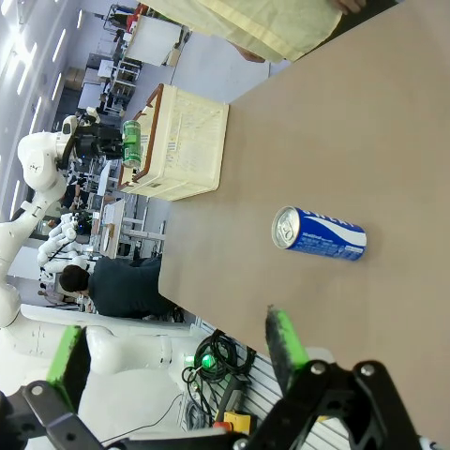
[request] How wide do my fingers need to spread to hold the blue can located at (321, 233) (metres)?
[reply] About 0.05 metres, judging by the image.
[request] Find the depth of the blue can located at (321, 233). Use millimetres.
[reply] 388 millimetres, roughly.
